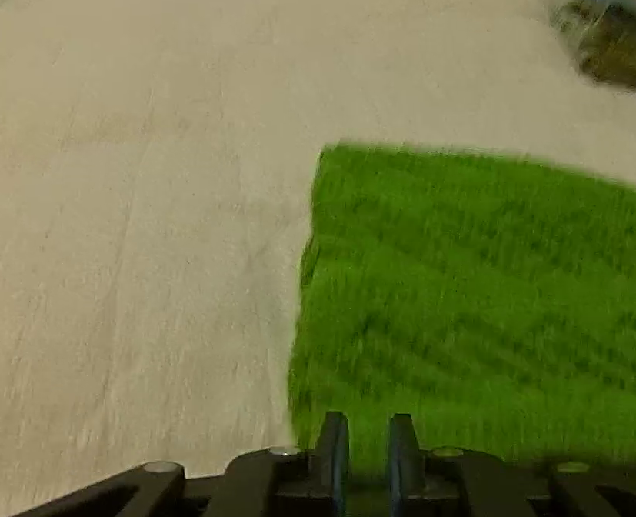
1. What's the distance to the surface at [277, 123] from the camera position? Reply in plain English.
It's 43.4 cm away.
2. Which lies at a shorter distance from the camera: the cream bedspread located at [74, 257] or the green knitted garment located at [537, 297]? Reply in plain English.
The green knitted garment is the nearer one.
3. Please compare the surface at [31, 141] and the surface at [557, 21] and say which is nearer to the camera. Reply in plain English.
the surface at [31, 141]
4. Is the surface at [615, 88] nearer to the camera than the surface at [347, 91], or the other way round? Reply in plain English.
The surface at [347, 91] is closer to the camera.
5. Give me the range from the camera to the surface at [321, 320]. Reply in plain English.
Roughly 21.1 cm from the viewpoint.
